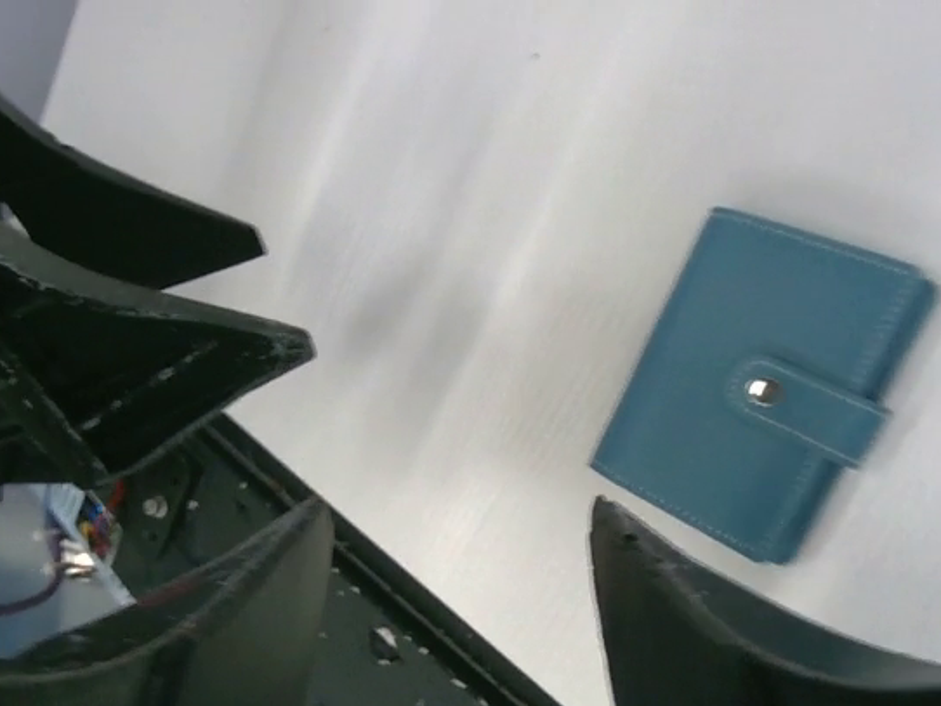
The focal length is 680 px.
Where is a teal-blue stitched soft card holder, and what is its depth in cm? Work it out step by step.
Position in the image: (787, 325)
Edge pixels: (696, 525), (834, 241)
Size in pixels = sqrt((834 - 696)**2 + (525 - 241)**2) = 316 px
Actual size ~ 10.3 cm
Depth = focal length * actual size / size in pixels = 680 * 10.3 / 316 = 22.2 cm
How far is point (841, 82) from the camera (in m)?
0.234
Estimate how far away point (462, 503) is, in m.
0.307
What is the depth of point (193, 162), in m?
0.435
